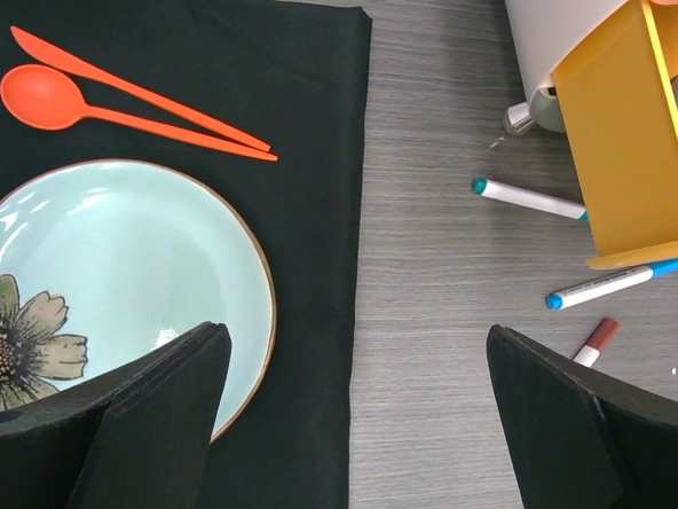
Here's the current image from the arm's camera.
### Compared with the jaws, is the pale blue plate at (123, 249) on the left or the right?
[1] left
[2] right
1

### left/right distance from the fingertips to the teal-capped marker at (487, 188)
[1] 9.7 cm right
[2] 9.7 cm left
1

### I want to know how far the teal-capped marker at (487, 188) is from the camera.
[1] 61.7 cm
[2] 34.7 cm
2

### Compute the depth of the pale blue plate in camera coordinates.
[1] 7.2 cm
[2] 29.7 cm
[3] 3.5 cm
[4] 14.6 cm
2

